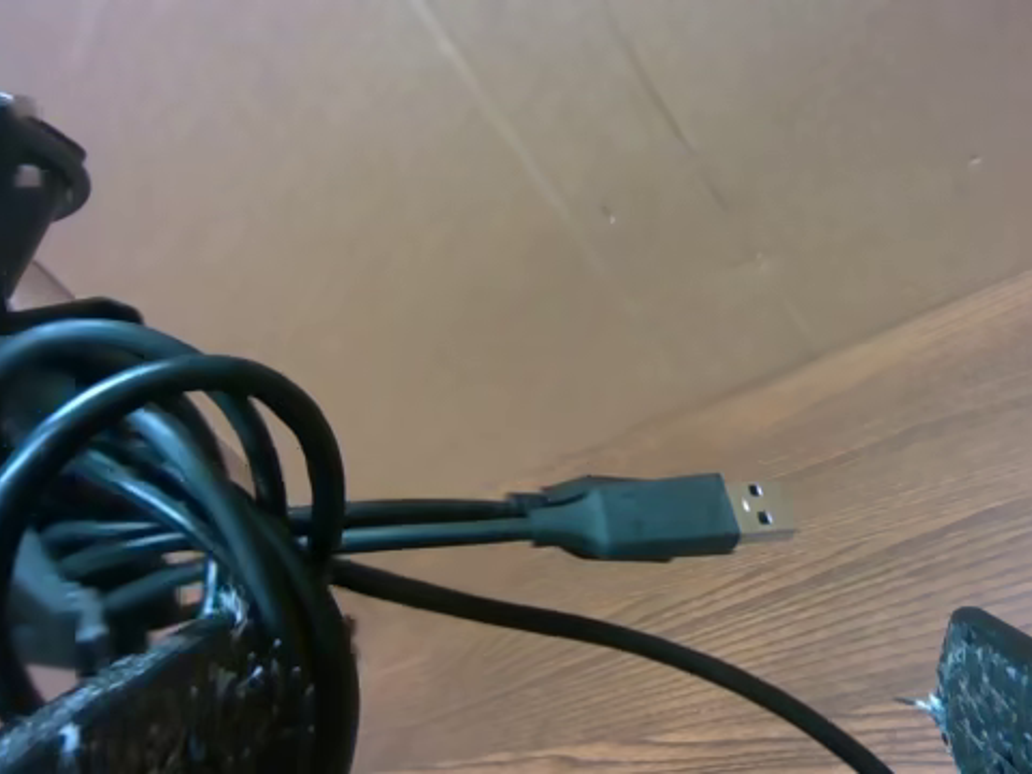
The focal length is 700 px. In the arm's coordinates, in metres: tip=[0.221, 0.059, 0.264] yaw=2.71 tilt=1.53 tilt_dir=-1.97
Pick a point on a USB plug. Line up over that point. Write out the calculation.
USB plug: at (669, 517)
Spot straight below the gripper: below the picture
Gap right in the picture ≈ 0.007 m
Gap up in the picture ≈ 0.028 m
Picture right, in the arm's axes = (cos(yaw), sin(yaw)) = (cos(2.71), sin(2.71)) = (-0.908, 0.418)
Picture up, in the arm's axes = (-sin(yaw), cos(yaw)) = (-0.418, -0.908)
Move = gap right × picture right + gap up × picture up = 0.007 × (-0.908, 0.418) + 0.028 × (-0.418, -0.908) = (-0.018, -0.022) m
Goal = tip + move = (0.221, 0.059) + (-0.018, -0.022) = (0.203, 0.037) m
Distance to move = √((-0.018)² + (-0.022)²) = 0.028 m
Lined up already (within 0.02 m)? 0.028 ≥ 0.02, so no
